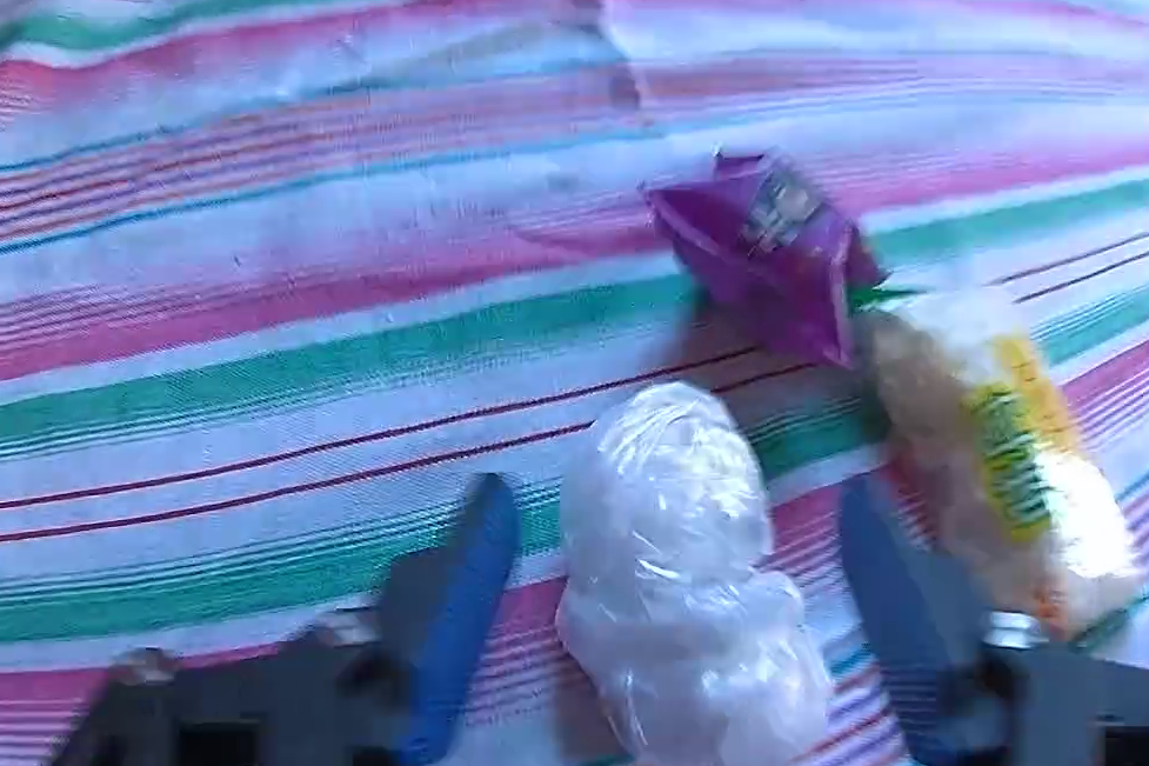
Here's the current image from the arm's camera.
Input: How wide should I open the fingers to get around the purple packet at (761, 250)? Use cm. No need to be exact. Digits only.
Output: 5
Input: How far from the yellow label at (996, 451) is the striped tablecloth at (220, 205)? Use cm. No need to be exact. Digits only.
Output: 19
